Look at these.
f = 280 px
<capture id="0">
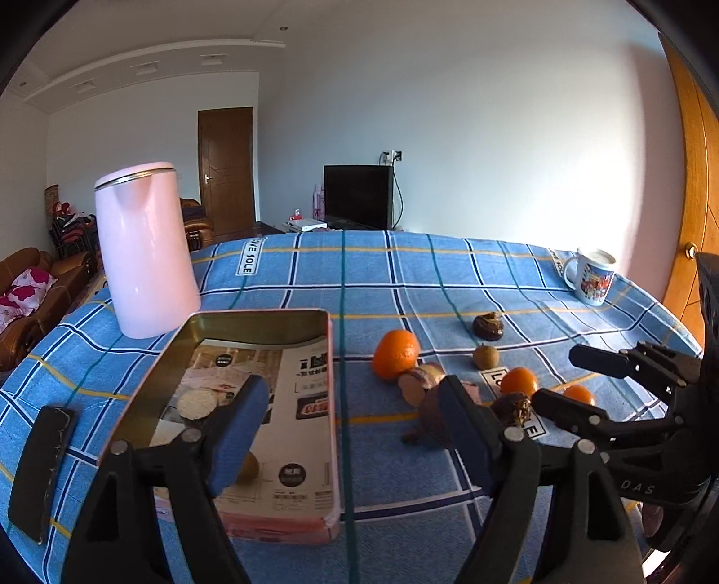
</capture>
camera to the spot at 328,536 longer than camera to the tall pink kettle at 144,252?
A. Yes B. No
B. No
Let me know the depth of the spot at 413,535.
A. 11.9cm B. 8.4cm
A. 11.9cm
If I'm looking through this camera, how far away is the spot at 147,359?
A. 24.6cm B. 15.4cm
A. 24.6cm
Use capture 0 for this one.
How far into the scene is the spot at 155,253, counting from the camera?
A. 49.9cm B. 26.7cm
B. 26.7cm
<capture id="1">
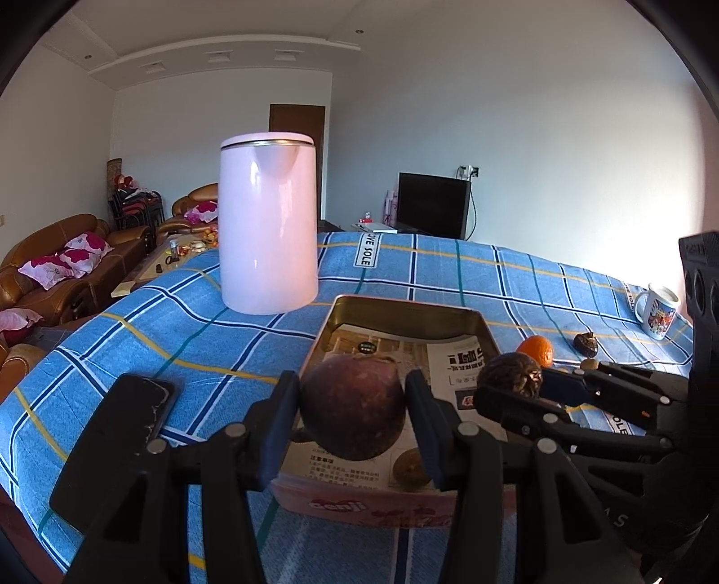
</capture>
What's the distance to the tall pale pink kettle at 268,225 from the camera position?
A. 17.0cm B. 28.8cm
B. 28.8cm
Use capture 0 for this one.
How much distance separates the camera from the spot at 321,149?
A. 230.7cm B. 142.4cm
A. 230.7cm
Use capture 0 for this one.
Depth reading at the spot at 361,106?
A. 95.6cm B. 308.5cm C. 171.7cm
C. 171.7cm
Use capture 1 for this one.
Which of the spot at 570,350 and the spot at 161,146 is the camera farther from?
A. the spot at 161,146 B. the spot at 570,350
A. the spot at 161,146
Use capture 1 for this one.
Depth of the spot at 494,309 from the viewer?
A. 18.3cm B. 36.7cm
B. 36.7cm
